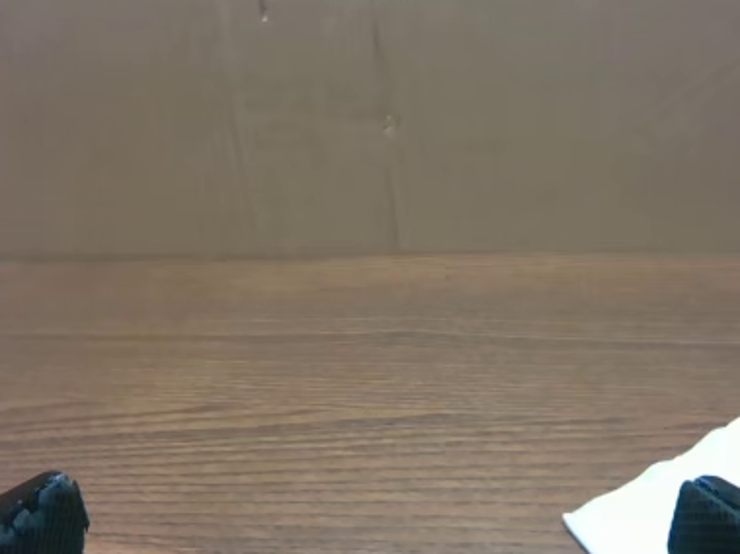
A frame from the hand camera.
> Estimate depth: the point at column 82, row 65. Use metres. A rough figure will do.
Around 0.61 metres.
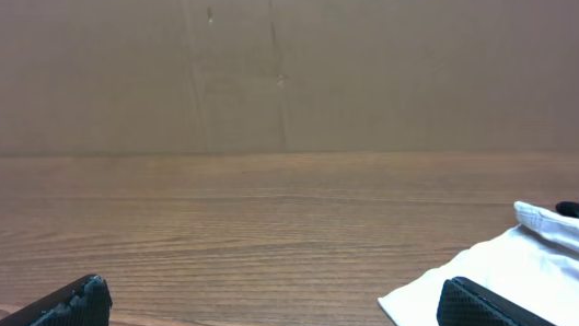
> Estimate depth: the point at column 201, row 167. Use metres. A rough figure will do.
Around 0.61 metres.
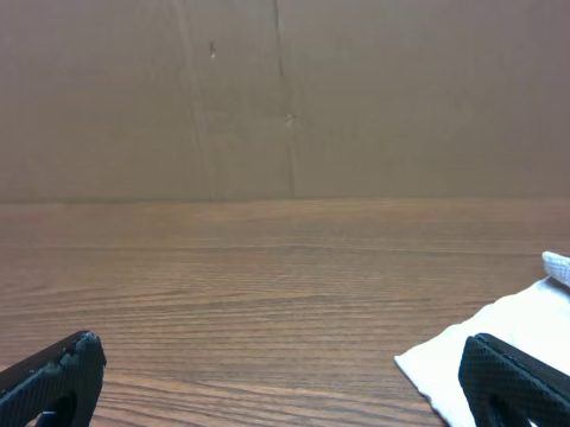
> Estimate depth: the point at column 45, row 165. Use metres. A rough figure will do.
Around 0.70 metres.
